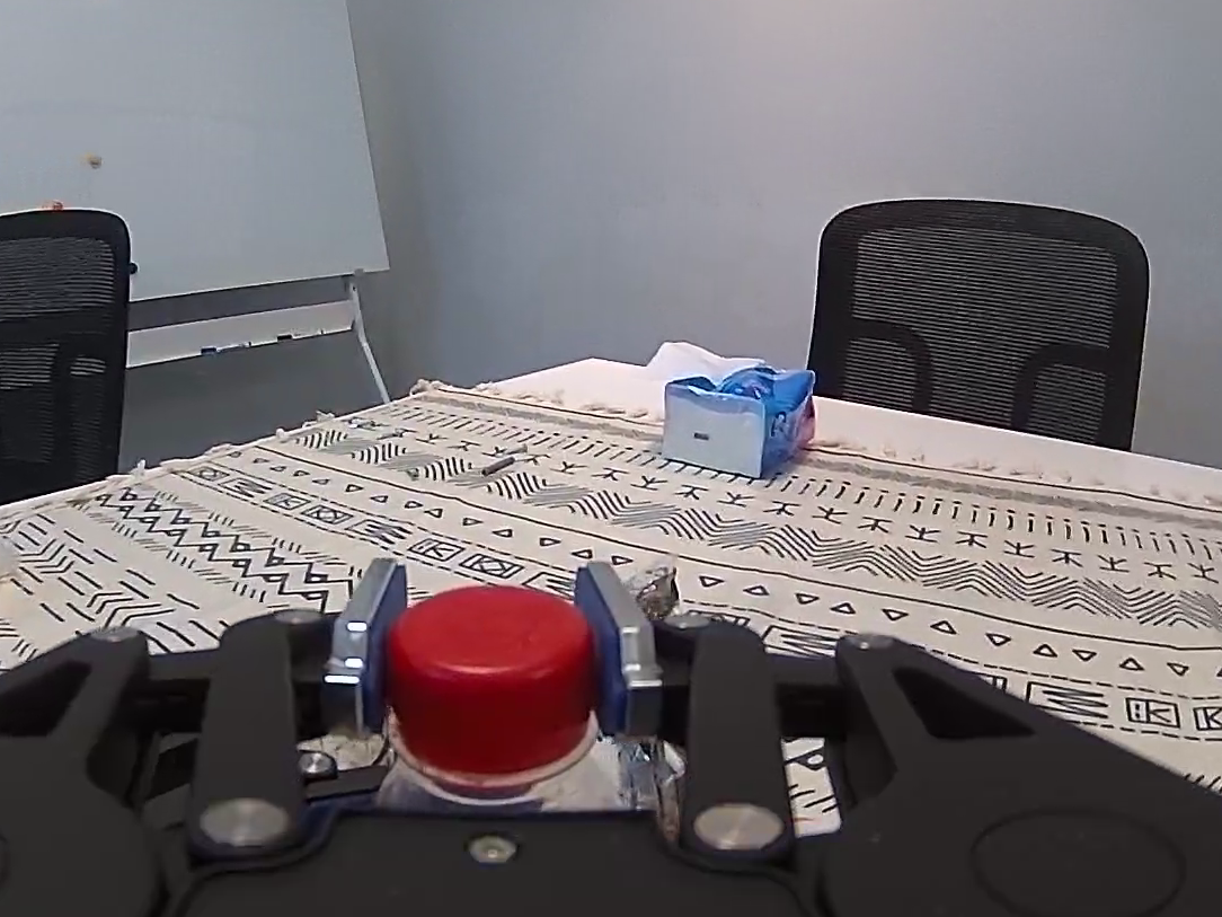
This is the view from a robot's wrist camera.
The real-world width of the red cap is close to 1.1 inches.
The actual distance between the tissue pack at 751,421 and the whiteboard at 194,100 is close to 70.7 inches.
The red cap has a depth from the camera of 4.2 inches.
